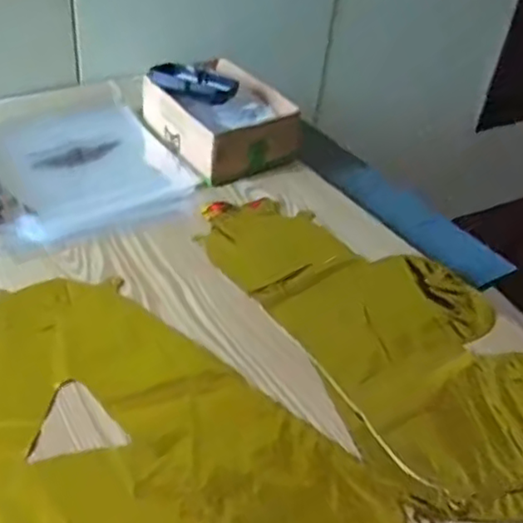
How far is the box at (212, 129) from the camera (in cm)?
81.2
